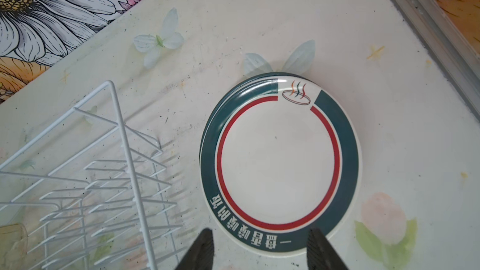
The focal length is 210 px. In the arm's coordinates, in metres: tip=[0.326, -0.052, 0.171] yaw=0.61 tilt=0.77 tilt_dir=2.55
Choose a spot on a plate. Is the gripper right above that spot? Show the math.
Plate: pixel (280, 147)
Going straight down, the gripper lands at: (300, 202)
Error right in the image ≈ -0.021 m
Error up in the image ≈ 0.055 m
Image right, in the arm's axes = (cos(yaw), sin(yaw)) = (cos(0.61), sin(0.61)) = (0.820, 0.573)
Image up, in the arm's axes = (-sin(yaw), cos(yaw)) = (-0.573, 0.820)
Move = error right * image right + error up * image up = -0.021 * (0.820, 0.573) + 0.055 * (-0.573, 0.820) = (-0.049, 0.033) m
Target = tip + move = (0.326, -0.052) + (-0.049, 0.033) = (0.277, -0.019) m
Distance to move = sqrt((-0.049)^2 + 0.033^2) = 0.059 m
Lined up (within 0.02 m)? 0.059 >= 0.02, so no
